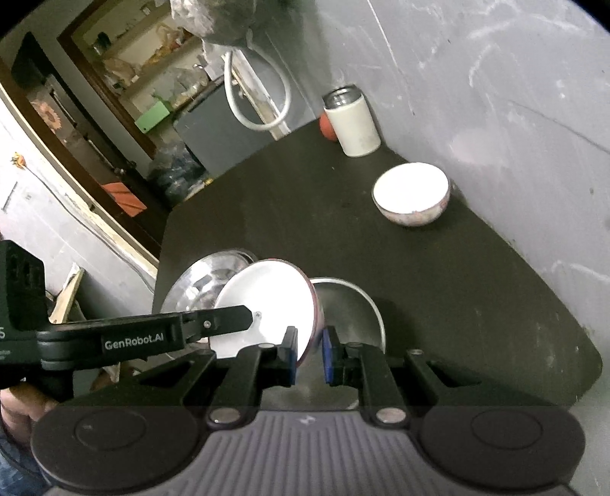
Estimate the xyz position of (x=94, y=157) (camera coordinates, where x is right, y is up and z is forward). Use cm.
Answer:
(-127.0, 61.7, 121.7)

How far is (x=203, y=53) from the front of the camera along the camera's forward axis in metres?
1.49

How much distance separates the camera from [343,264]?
1.030 ft

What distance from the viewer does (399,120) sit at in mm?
331

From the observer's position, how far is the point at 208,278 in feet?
1.24

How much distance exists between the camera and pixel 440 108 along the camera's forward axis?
0.23 metres

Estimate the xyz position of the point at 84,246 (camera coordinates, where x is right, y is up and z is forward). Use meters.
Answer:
(-0.894, 0.065, 0.855)

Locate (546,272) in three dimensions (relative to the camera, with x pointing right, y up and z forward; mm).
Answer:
(213, -9, 190)

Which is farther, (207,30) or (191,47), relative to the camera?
(191,47)

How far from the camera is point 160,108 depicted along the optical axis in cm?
154.8

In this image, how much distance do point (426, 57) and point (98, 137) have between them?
166.8 centimetres

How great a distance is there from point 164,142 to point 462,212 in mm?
2151

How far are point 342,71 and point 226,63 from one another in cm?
38.6

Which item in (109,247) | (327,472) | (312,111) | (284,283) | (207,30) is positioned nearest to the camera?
(327,472)

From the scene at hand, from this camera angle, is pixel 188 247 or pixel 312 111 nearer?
pixel 188 247

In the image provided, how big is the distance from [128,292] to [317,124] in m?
1.04

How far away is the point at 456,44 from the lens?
0.14 meters

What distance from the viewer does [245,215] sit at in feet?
1.56

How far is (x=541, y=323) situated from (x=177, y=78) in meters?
2.20

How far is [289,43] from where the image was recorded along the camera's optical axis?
0.51 metres

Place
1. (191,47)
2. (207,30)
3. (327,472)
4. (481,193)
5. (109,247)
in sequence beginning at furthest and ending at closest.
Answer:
(191,47) → (109,247) → (207,30) → (481,193) → (327,472)

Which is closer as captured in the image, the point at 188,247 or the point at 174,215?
the point at 188,247

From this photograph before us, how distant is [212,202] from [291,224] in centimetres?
27.2
